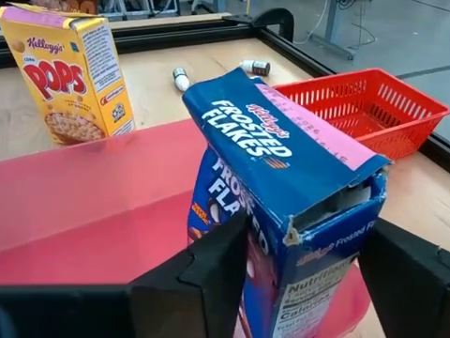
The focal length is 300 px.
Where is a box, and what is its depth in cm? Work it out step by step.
Position in the image: (61, 46)
Opposite edges: (26, 80), (116, 55)
Size in pixels = √((116 − 26)² + (80 − 55)²) = 93 px
True size ≈ 8.2 cm
Depth = focal length × true size ÷ size in pixels = 300 × 8.2 ÷ 93 = 26.5 cm
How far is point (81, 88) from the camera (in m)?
0.26
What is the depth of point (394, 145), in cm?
29.5
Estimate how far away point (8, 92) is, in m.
0.39
